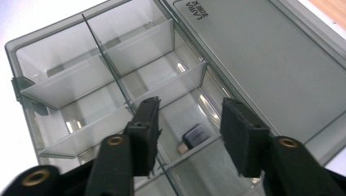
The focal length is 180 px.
Determine the length of the small dark USB stick @ (x=193, y=137). (in inches) Digits only. -> 1
I'd like the distance from the camera to the small dark USB stick @ (x=193, y=137). (in inches) Digits only. -> 6
